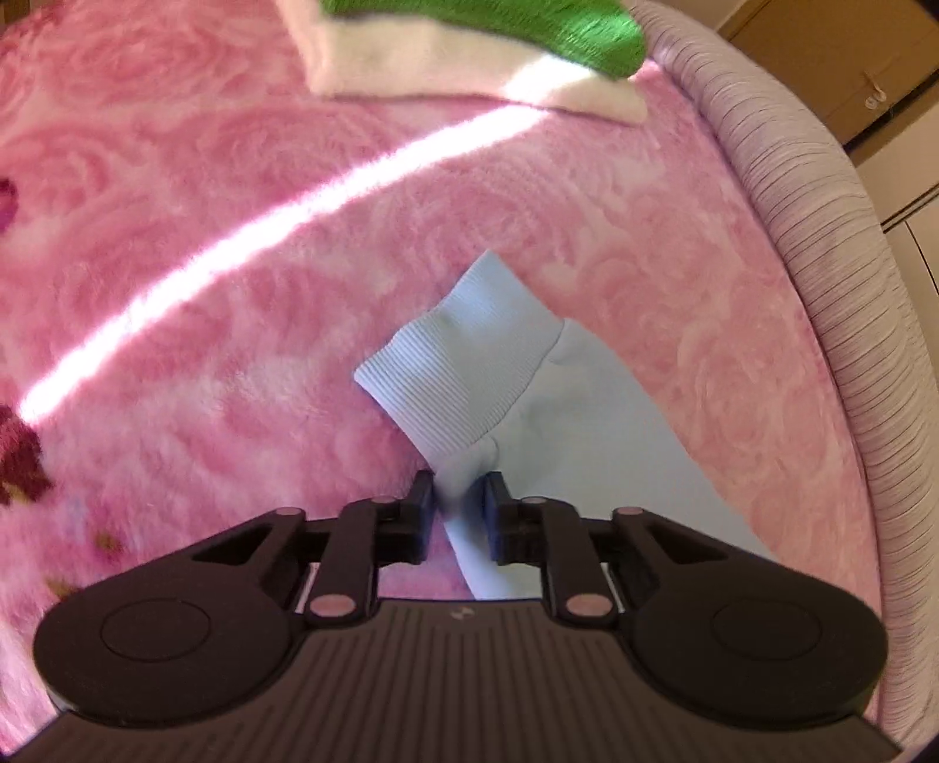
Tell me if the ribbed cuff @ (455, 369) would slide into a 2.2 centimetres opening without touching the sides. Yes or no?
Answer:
No
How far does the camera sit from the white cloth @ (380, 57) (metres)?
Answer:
~0.190 metres
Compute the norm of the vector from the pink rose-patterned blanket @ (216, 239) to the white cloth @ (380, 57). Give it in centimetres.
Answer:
~13.7 centimetres
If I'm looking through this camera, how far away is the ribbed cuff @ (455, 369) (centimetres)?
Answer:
~17.2 centimetres
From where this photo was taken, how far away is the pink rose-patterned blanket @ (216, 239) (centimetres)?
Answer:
~14.8 centimetres
